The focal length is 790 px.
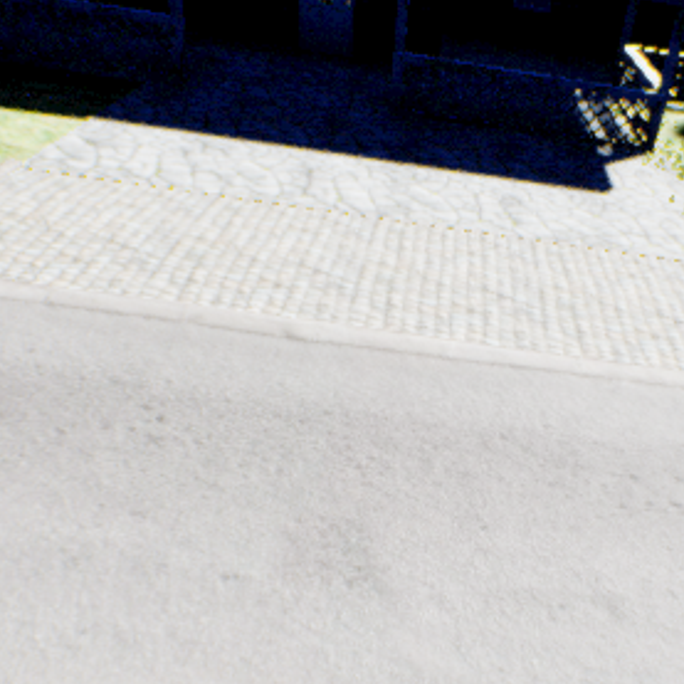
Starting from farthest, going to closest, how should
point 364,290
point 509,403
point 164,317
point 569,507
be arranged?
point 364,290
point 164,317
point 509,403
point 569,507

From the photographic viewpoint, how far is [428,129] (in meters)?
15.3

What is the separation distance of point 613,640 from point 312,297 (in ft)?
16.9

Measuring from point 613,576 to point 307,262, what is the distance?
546 centimetres

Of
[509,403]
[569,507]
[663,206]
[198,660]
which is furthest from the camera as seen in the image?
[663,206]

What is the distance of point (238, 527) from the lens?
574 centimetres

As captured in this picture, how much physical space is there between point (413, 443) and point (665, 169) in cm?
1034

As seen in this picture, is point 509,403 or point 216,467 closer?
point 216,467

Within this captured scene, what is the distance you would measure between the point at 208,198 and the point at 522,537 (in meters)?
7.15

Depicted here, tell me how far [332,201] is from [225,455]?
19.6ft

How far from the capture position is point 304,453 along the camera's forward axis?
21.4ft

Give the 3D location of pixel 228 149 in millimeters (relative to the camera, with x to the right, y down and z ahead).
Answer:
(-1602, -2845, 13206)

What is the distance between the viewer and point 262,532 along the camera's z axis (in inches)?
224

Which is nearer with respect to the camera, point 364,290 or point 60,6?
point 364,290

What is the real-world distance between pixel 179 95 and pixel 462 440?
10917 millimetres

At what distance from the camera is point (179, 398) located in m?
7.12

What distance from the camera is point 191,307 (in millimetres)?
8562

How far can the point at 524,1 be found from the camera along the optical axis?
3299 centimetres

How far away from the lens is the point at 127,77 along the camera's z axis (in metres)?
16.3

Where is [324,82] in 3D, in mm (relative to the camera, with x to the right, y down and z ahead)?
(-177, -5213, 17597)

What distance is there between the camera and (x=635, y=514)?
19.5 feet

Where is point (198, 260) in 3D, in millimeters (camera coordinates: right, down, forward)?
(-1505, -835, 9466)

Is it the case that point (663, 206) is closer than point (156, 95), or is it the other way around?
point (663, 206)
